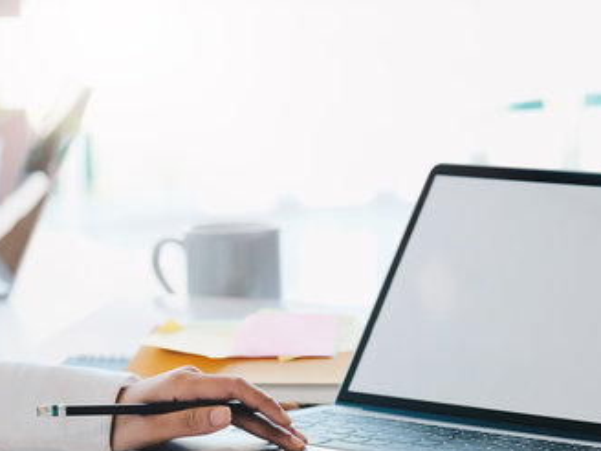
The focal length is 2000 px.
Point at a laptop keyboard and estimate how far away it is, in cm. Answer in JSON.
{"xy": [451, 442], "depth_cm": 132.2}
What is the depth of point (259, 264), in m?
1.95
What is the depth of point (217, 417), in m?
1.32
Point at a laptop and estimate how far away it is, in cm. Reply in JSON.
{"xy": [534, 338], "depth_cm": 139.4}
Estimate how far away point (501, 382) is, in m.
1.39
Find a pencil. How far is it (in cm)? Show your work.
Position in the image: (134, 407)
Edges: (37, 409), (250, 407)
Size in the image = √((250 - 37)² + (409 - 407)²) = 213 px
Actual size ≈ 13.8 cm
Depth = focal length × actual size / size in the image = 2000 × 13.8 / 213 = 129.6 cm
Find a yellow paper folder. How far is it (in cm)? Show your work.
Position in the image: (257, 373)
Edges: (132, 358), (341, 380)
Size in the image = √((341 - 132)² + (380 - 358)²) = 210 px
Actual size ≈ 15.8 cm
Depth = focal length × actual size / size in the image = 2000 × 15.8 / 210 = 150.5 cm
